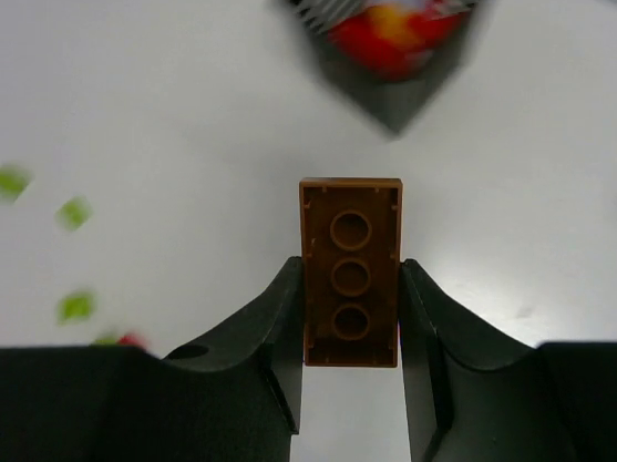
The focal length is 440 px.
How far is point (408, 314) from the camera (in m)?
0.094
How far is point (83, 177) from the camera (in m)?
0.310
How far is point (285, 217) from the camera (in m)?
0.298
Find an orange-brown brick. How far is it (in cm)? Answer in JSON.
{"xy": [350, 215], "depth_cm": 13.0}
